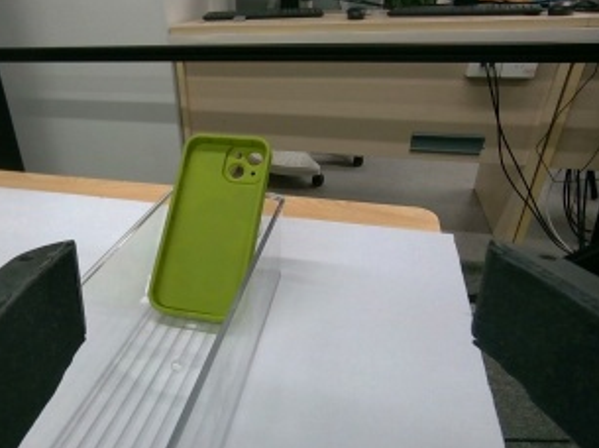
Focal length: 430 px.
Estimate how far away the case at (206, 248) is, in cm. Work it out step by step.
True size: about 15.3 cm
Edges: (190, 316), (235, 135)
Size in pixels = sqrt((235 - 190)^2 + (316 - 135)^2) = 187 px
Depth = focal length * true size / size in pixels = 430 * 15.3 / 187 = 35.2 cm
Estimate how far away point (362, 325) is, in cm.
31.5
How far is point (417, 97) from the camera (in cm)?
131.0
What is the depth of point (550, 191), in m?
1.430
